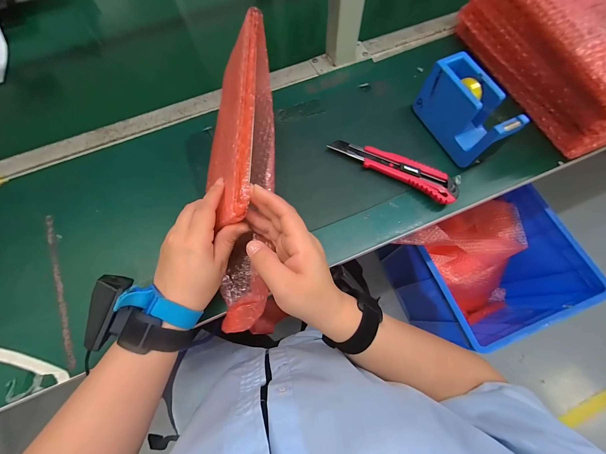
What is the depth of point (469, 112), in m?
0.326
